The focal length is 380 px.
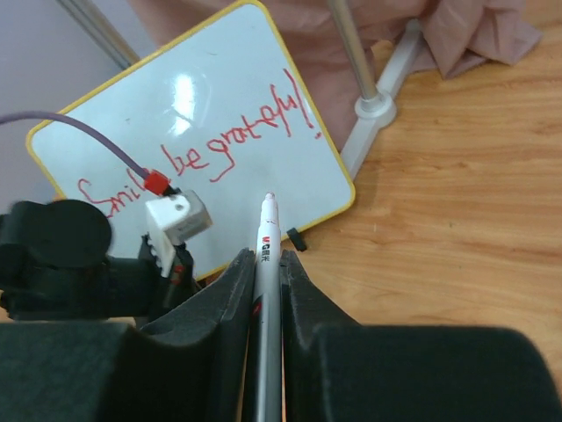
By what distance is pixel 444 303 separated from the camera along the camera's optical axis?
0.41m

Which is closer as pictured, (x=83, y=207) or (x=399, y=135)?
(x=83, y=207)

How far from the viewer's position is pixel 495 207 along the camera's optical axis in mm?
441

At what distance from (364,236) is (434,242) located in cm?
8.5

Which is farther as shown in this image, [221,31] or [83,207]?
[221,31]

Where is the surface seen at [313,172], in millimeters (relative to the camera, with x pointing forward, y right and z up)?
(480, 41, 48)

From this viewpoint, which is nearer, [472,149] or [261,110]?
[261,110]

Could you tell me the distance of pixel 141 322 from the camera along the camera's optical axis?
1.195 feet

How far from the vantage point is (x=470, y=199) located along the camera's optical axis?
45.9 cm

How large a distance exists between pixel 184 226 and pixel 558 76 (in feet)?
1.68

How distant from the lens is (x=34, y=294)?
28.3 centimetres

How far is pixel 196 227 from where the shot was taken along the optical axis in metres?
0.35

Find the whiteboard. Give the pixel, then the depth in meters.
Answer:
[205,105], 0.457 meters

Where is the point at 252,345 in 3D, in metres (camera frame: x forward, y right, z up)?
(0.104, -0.008, -0.037)

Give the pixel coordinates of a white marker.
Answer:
(267, 242)

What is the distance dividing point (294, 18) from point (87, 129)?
0.30 metres

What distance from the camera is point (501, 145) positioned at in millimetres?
475

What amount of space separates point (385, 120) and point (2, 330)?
566mm

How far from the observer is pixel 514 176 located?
1.475 feet
